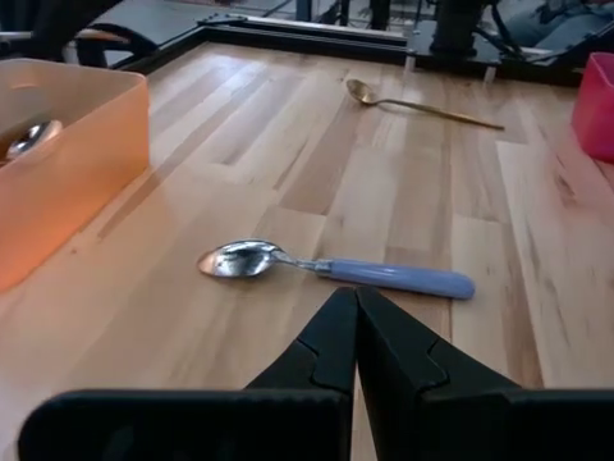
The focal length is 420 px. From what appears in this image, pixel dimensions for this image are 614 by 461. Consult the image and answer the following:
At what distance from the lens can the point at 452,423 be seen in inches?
1.92

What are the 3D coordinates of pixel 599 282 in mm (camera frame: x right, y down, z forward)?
(185, 33, 254)

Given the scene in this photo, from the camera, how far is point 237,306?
9.16 inches

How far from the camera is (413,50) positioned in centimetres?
55.7

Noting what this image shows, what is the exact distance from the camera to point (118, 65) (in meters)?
0.494

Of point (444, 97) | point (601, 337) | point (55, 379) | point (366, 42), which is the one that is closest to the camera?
point (55, 379)

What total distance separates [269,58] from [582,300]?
49.3 cm

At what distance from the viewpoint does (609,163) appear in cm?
37.8

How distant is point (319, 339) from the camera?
73 mm

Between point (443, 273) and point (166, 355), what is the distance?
160 millimetres

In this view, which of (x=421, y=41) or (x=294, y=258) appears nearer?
(x=294, y=258)

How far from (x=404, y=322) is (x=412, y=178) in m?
0.279

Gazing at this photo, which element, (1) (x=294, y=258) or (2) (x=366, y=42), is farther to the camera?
(2) (x=366, y=42)

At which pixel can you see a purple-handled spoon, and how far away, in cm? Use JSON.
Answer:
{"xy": [330, 268], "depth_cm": 24.9}

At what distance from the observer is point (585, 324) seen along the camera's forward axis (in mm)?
227

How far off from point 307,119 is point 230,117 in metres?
0.078

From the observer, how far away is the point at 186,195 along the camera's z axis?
0.316m

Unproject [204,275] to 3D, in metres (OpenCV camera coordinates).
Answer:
(-0.062, 0.027, 0.251)
